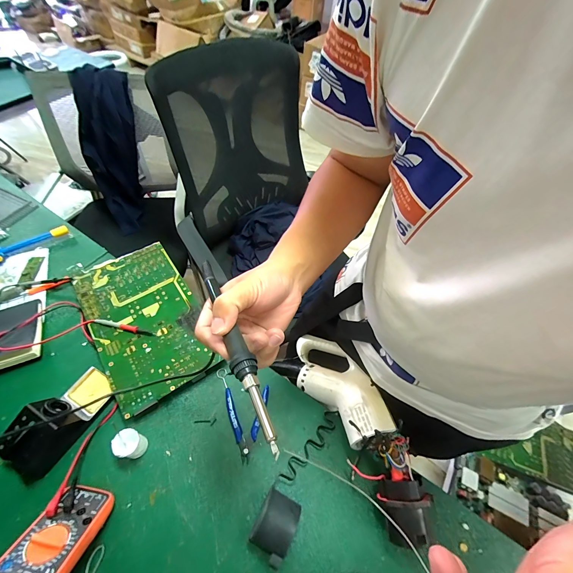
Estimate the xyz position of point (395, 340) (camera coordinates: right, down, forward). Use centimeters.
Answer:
(13.2, 6.5, 35.3)

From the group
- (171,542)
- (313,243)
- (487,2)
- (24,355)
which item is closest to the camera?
(487,2)

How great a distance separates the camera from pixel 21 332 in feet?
1.865

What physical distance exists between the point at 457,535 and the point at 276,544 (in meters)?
0.288

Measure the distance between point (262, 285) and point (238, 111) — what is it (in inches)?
34.95

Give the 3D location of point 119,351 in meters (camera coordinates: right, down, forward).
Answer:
(-0.314, 0.122, 0.549)

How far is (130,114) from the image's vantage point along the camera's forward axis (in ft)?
3.675

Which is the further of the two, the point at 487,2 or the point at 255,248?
the point at 255,248

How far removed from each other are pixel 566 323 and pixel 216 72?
98.3cm

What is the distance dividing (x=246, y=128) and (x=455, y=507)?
3.654ft

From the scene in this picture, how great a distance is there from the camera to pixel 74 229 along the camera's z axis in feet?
2.500

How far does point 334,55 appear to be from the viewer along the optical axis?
0.255m

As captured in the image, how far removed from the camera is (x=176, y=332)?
57.2cm

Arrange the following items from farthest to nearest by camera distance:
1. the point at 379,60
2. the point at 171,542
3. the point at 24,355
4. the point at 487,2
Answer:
1. the point at 24,355
2. the point at 171,542
3. the point at 379,60
4. the point at 487,2

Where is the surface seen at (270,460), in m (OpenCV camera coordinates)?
(-0.027, 0.287, 0.480)

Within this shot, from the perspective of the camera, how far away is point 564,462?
98.8 centimetres

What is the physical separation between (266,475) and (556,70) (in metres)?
0.555

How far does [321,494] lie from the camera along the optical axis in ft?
1.523

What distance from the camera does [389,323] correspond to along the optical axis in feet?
1.148

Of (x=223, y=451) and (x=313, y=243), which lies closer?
(x=313, y=243)

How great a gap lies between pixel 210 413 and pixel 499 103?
21.86 inches

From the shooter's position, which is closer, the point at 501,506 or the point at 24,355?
the point at 24,355

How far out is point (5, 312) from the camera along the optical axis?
2.035ft
